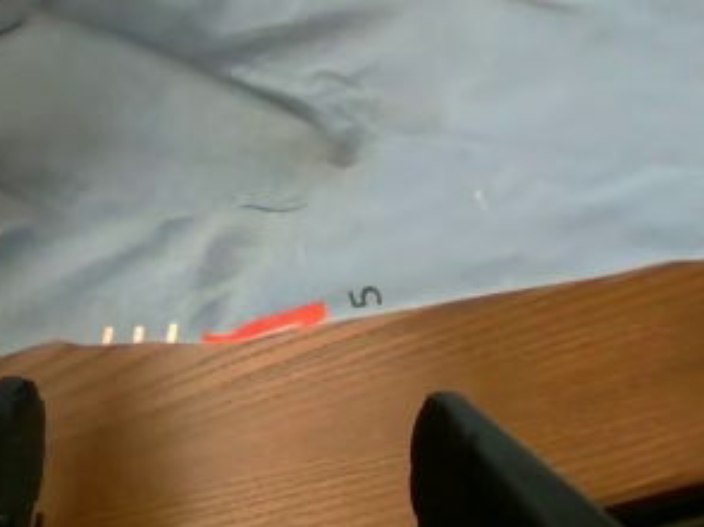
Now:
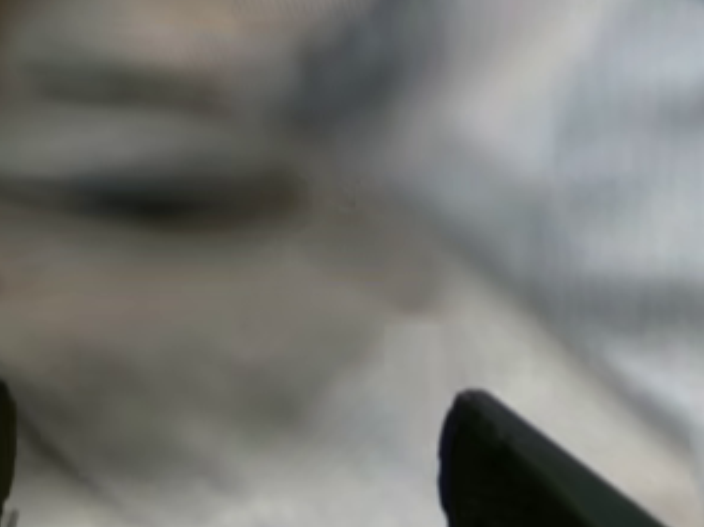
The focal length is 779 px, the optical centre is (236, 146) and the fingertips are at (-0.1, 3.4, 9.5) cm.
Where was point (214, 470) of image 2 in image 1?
[74, 179]
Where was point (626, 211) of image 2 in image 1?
[224, 8]
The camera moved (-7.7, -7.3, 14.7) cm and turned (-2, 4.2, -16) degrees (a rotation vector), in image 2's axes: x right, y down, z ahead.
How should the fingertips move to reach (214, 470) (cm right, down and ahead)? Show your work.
Same point in image 1: (74, 179)
Lens distortion: small
Corrected for the turn = (74, 179) rotated by (2, -4.2, 16) degrees = (15, 98)
Shift in y = 98 - 470 = -372 px
Pixels from centre = 98 - 146 = -48 px
Depth = (focal length * move down - pixels from centre * move ahead) / shift = (779 * (-7.3) - (-48) * 14.7) / (-372) = (-5686.7 - (-705.6)) / (-372) = -4981.1 / (-372) = 13.4 cm
Right of the camera = (x - centre x) * depth / focal length = (214 - 236) * 13.4 / 779 = -0.4 cm
Down from the camera = (y - centre y) * depth / focal length = (470 - 146) * 13.4 / 779 = 5.6 cm
From the fingertips = (right, down, depth) - fingertips = (-0.4, 5.6, 13.4) - (-0.1, 3.4, 9.5) = (-0.3, 2.2, 3.9) cm
Would closing now pinch that exact spot? no
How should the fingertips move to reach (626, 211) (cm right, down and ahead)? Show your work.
Same point in image 1: (224, 8)
Lens distortion: small
Corrected for the turn = (224, 8) rotated by (2, -4.2, 16) degrees = (210, -26)
Shift in x = 210 - 626 = -416 px
Pixels from centre = 210 - 236 = -26 px
Depth = (focal length * move right - pixels from centre * move ahead) / shift = (779 * (-7.7) - (-26) * 14.7) / (-416) = (-5998.3 - (-382.2)) / (-416) = -5616.1 / (-416) = 13.5 cm
Right of the camera = (x - centre x) * depth / focal length = (626 - 236) * 13.5 / 779 = 6.8 cm
Down from the camera = (y - centre y) * depth / focal length = (211 - 146) * 13.5 / 779 = 1.1 cm
From the fingertips = (right, down, depth) - fingertips = (6.8, 1.1, 13.5) - (-0.1, 3.4, 9.5) = (6.9, -2.3, 4.0) cm
Would closing now pinch that exact spot? no
